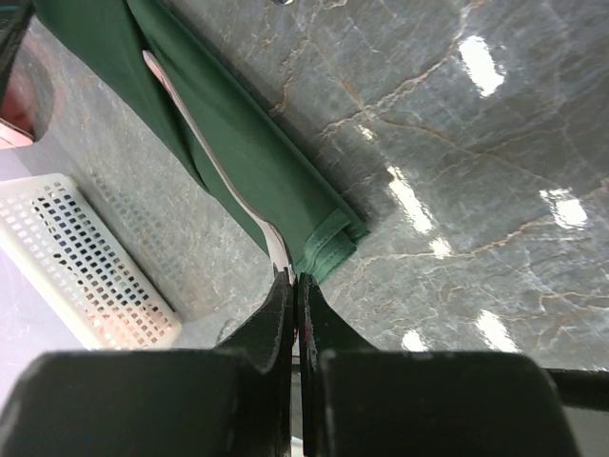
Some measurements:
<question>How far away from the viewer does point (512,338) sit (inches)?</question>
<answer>I'd say 6.6 inches.</answer>
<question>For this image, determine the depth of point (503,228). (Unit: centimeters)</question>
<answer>Approximately 14.2 centimeters.</answer>
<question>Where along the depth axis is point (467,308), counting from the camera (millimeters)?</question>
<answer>I'd say 175 millimeters.</answer>
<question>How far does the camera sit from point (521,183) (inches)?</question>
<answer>The depth is 5.0 inches.</answer>
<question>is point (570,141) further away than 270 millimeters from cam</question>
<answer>no</answer>
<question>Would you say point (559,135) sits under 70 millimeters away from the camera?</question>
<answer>no</answer>
